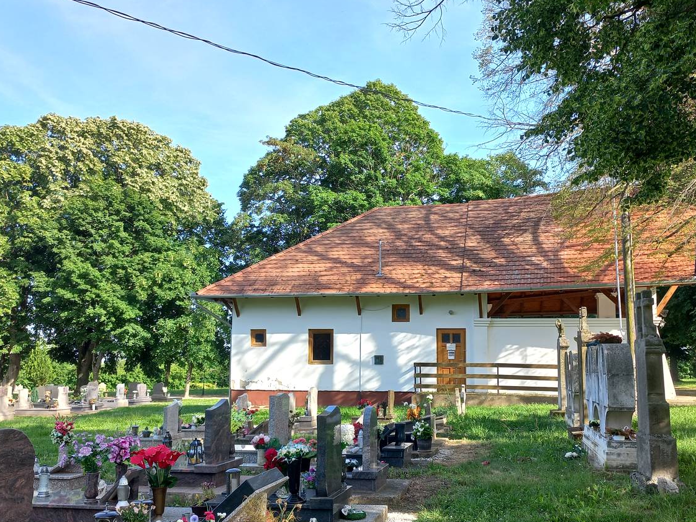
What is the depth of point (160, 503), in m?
6.90
